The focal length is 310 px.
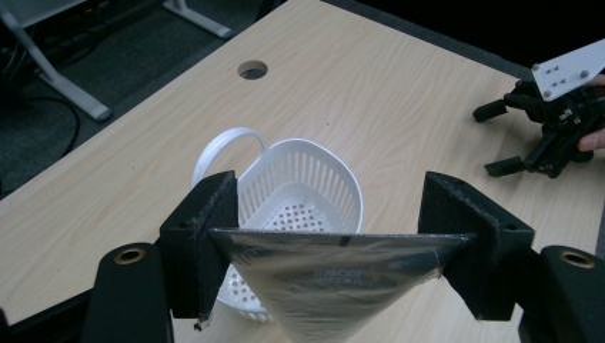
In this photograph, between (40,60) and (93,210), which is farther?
(40,60)

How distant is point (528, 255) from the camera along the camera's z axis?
67 millimetres

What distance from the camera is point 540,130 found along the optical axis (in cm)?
45.2

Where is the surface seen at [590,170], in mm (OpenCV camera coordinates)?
(387, -1, 414)

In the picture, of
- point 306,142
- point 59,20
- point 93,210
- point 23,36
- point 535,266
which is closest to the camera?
point 535,266

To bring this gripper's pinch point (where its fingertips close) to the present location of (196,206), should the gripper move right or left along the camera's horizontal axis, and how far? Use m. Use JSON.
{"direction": "left", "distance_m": 0.037}

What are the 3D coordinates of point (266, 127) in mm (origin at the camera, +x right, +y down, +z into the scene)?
(-52, -62, 440)

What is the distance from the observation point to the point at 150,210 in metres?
0.36

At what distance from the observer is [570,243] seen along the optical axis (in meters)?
0.36

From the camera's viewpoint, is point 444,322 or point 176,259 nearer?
point 176,259

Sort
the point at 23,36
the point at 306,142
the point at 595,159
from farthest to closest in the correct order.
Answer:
the point at 23,36 → the point at 595,159 → the point at 306,142

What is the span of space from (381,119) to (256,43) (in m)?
0.26

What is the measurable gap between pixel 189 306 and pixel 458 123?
47.3cm

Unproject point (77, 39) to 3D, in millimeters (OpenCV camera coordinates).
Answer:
(-1110, -653, 1515)

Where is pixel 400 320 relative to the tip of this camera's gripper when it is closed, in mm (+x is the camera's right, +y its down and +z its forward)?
(88, 141, 194)

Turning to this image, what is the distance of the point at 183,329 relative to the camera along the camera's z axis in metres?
0.30

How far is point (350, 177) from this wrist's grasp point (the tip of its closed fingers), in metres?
0.17

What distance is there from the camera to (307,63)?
1.701 ft

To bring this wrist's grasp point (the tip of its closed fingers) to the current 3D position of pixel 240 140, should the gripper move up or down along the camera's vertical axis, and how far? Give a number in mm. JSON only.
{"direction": "up", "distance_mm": 50}

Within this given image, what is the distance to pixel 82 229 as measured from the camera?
35.1 cm

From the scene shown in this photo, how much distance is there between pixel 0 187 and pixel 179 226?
1.47 m

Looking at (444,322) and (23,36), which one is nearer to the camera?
(444,322)

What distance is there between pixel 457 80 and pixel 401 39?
0.427 feet

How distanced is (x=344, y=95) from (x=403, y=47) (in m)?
0.17

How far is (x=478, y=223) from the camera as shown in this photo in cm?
7.4

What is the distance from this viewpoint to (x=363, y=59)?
52.8cm

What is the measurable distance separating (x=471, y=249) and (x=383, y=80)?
465mm
